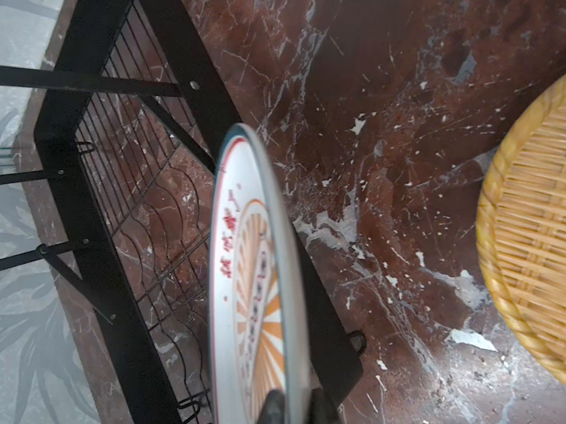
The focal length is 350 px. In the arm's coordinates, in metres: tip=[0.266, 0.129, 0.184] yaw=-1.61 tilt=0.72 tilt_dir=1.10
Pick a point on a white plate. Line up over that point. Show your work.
White plate: at (256, 283)
Spot straight below the gripper: (463, 246)
Offset right in the image ≈ -0.061 m
Offset up in the image ≈ 0.002 m
Image right, in the arm's axes = (cos(yaw), sin(yaw)) = (cos(-1.61), sin(-1.61)) = (-0.039, -0.999)
Image up, in the arm's axes = (-sin(yaw), cos(yaw)) = (0.999, -0.039)
Move = offset right × image right + offset up × image up = -0.061 × (-0.039, -0.999) + 0.002 × (0.999, -0.039) = (0.004, 0.061) m
Goal = tip + move = (0.266, 0.129) + (0.004, 0.061) = (0.270, 0.190) m
Distance to move = √(0.004² + 0.061²) = 0.061 m
Already lined up (within 0.02 m)? 0.061 ≥ 0.02, so no
